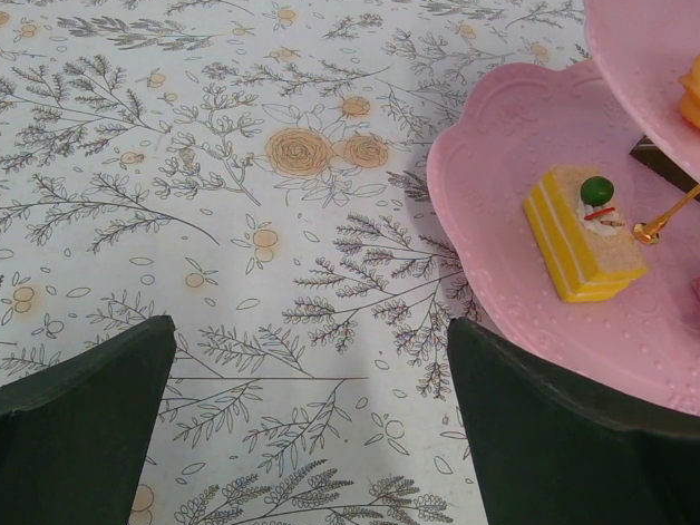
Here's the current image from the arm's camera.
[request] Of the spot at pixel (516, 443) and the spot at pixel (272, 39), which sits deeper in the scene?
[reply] the spot at pixel (272, 39)
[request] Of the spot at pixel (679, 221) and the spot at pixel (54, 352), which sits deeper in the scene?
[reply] the spot at pixel (679, 221)
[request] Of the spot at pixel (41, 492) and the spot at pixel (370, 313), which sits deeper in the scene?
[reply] the spot at pixel (370, 313)
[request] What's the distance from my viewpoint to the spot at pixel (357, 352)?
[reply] 22.4 cm
